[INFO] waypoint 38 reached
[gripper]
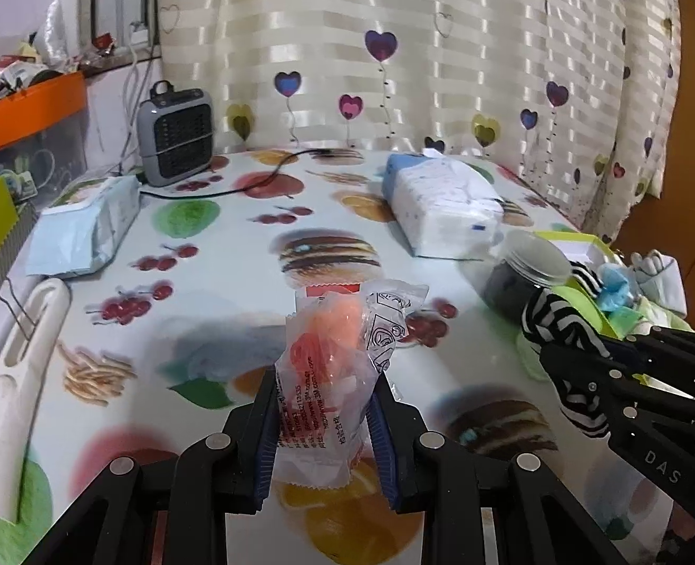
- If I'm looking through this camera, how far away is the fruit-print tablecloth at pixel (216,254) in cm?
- Approximately 29.0 centimetres
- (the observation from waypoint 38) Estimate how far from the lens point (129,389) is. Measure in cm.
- Approximately 17.4 centimetres
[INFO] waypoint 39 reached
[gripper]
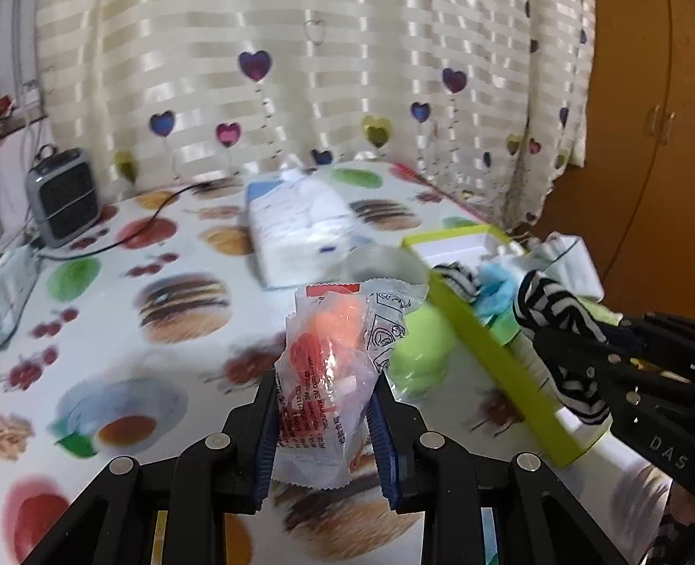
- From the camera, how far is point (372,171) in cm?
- Approximately 59.9 centimetres
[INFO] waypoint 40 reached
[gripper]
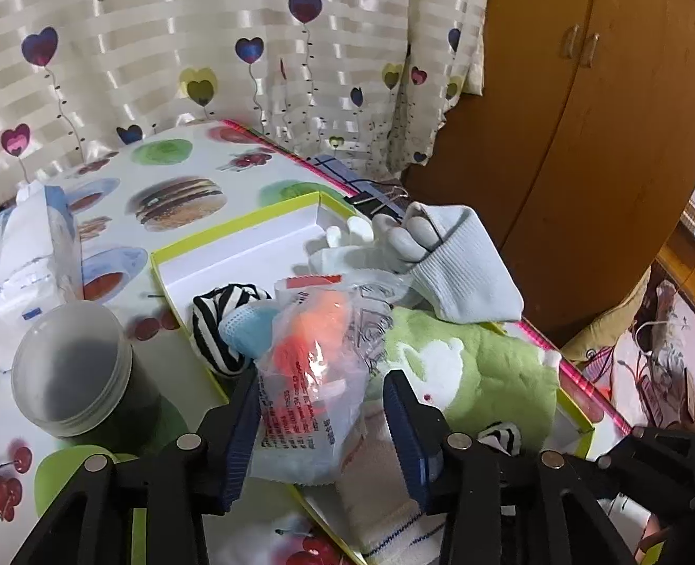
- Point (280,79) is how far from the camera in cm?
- Approximately 50.8 centimetres
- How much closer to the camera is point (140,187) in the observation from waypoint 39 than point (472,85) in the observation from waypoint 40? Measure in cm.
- 22.9 centimetres
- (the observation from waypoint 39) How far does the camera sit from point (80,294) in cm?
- Approximately 27.6 centimetres
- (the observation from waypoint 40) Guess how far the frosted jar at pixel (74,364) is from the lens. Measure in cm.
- Approximately 10.2 centimetres
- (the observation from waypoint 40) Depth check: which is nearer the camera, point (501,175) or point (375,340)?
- Point (375,340)
